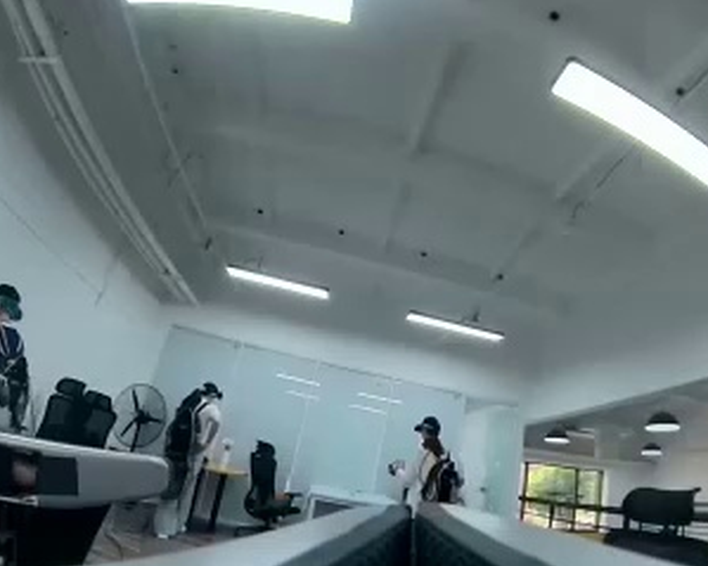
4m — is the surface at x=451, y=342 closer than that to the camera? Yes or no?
No.
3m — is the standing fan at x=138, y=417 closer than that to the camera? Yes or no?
No.
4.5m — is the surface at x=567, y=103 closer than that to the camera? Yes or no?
Yes.
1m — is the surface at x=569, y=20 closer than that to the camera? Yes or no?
No.
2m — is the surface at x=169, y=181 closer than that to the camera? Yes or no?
No.
